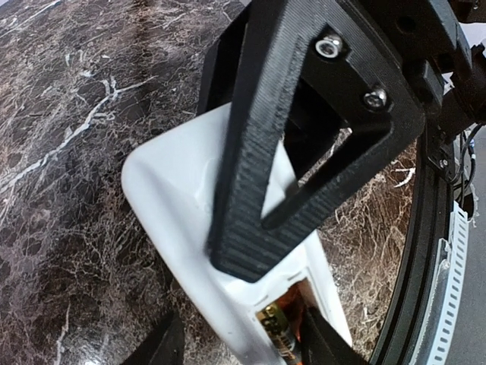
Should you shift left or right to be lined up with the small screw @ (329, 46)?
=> Right.
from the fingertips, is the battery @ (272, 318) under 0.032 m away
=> Yes.
